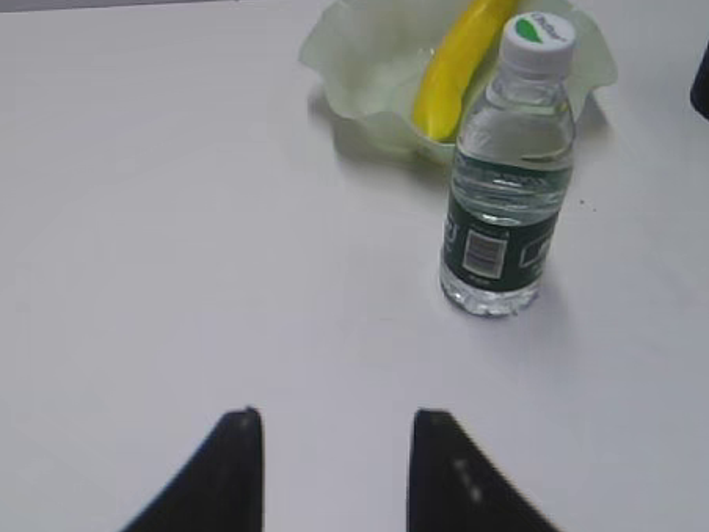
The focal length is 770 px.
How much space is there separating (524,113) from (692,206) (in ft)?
0.705

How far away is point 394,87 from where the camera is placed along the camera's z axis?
23.83 inches

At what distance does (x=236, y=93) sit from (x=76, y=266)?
0.200m

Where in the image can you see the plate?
(356, 43)

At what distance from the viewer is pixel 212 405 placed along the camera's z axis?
0.410m

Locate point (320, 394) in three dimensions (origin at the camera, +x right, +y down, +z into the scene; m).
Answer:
(-0.018, 0.069, 0.415)

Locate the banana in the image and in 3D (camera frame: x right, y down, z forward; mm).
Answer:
(472,40), at (86, -164, 566)

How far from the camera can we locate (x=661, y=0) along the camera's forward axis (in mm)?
693

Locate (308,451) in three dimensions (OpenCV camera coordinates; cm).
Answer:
(-2.4, 9.4, 39.3)

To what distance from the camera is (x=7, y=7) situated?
0.671 meters

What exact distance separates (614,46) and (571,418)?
0.364 metres

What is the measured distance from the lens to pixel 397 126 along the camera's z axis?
497mm

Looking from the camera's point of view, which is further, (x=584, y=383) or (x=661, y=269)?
(x=661, y=269)

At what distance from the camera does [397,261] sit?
1.582 ft

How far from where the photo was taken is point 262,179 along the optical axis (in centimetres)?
53.2

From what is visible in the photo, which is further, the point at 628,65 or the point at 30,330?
the point at 628,65

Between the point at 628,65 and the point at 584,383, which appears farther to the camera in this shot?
the point at 628,65

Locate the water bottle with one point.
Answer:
(504, 178)

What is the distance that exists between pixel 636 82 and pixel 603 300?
0.760ft

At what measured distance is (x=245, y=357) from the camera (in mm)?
432
